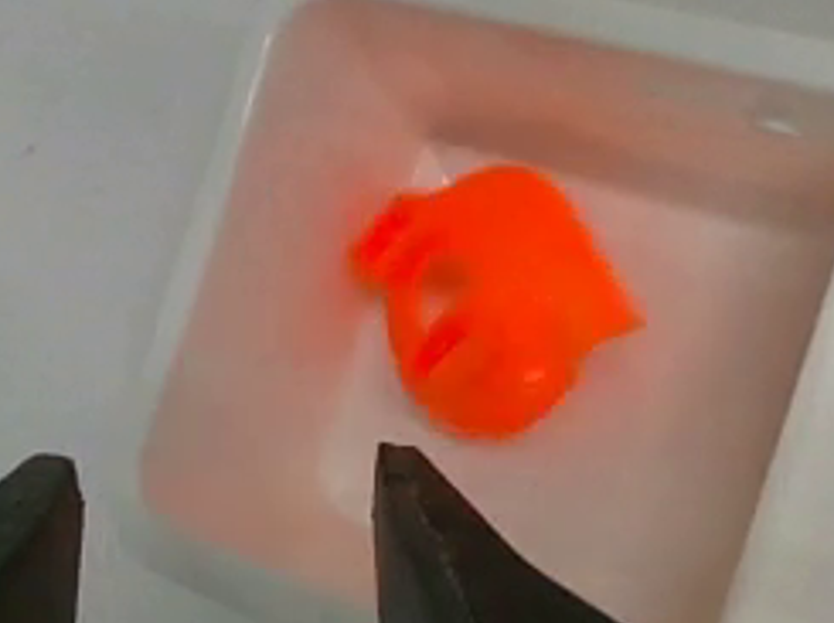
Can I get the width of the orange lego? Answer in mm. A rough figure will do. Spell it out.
Forty-two millimetres.
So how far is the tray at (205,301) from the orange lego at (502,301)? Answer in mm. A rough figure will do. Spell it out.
Fifty-seven millimetres.
